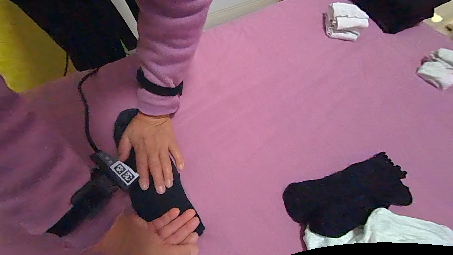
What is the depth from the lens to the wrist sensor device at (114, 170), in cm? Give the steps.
Edge pixels: (92, 153), (131, 184)
Real size across the line of sight ~ 7.1 cm
Apparent size = sqrt((131 - 92)**2 + (184 - 153)**2) = 50 px
Focal length ~ 190 px
Distance = focal length * real size / apparent size = 190 * 7.1 / 50 = 27.0 cm
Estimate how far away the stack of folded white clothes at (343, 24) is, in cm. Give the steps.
Edge pixels: (324, 21), (368, 21)
Real size across the line of sight ~ 14.1 cm
Apparent size = 368 - 324 = 44 px
Distance = focal length * real size / apparent size = 190 * 14.1 / 44 = 60.9 cm
